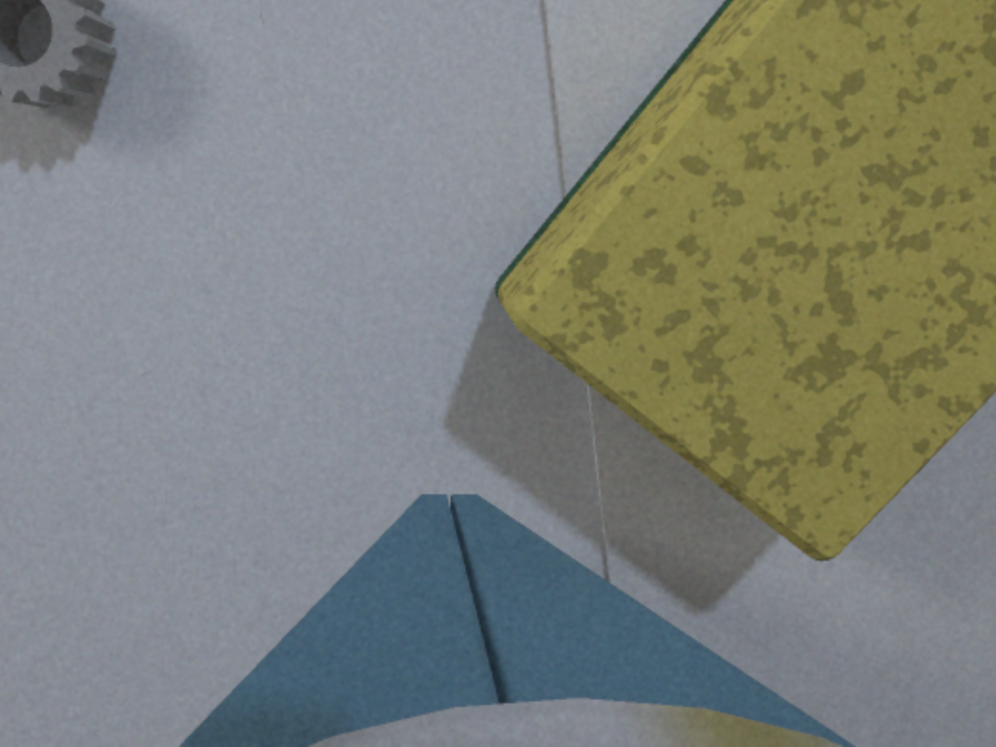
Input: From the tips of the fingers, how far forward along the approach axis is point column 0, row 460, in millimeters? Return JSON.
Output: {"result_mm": 28}
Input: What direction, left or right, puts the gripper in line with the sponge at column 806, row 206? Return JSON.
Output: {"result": "right"}
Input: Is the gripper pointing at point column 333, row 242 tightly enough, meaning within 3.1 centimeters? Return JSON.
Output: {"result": false}
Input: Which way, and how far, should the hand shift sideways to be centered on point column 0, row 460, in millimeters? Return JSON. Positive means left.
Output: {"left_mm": 100}
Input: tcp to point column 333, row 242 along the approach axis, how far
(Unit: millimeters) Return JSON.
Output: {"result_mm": 26}
